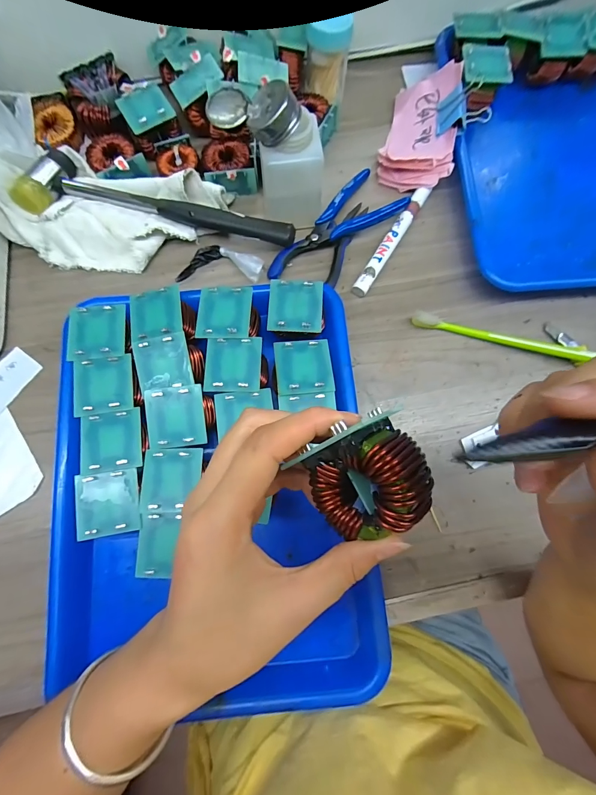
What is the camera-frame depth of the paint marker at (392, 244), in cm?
34.8
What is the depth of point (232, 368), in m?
0.27
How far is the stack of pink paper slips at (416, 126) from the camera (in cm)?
35.9
